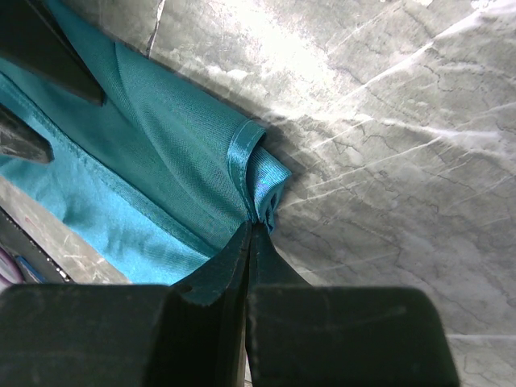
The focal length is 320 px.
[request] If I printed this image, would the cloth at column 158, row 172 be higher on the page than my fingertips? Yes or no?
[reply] Yes.
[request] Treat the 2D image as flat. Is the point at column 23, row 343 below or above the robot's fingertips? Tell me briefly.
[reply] The point at column 23, row 343 appears below the robot's fingertips in the 2D image.
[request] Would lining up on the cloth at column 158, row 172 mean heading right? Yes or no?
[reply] no
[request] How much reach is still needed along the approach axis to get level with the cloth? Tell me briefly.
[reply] 29 mm more.
